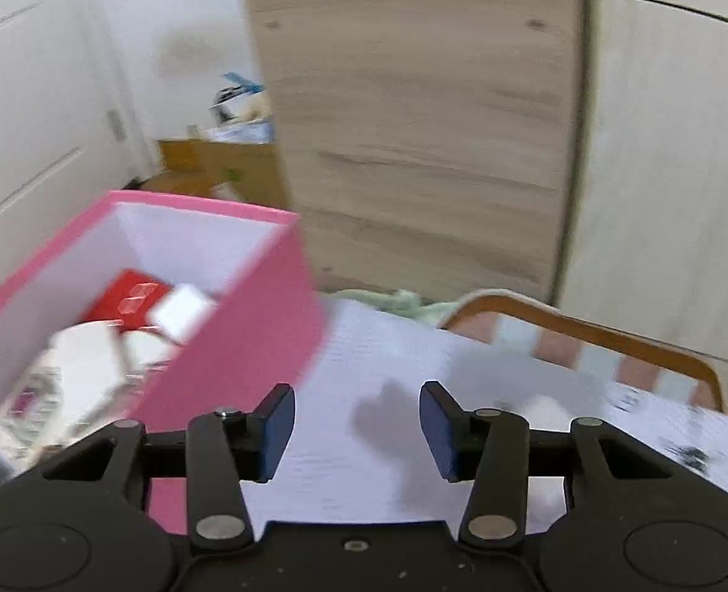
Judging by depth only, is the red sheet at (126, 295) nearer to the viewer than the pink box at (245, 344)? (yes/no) No
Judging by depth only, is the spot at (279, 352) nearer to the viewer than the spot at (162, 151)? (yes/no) Yes
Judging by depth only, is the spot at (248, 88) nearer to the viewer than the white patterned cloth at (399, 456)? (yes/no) No
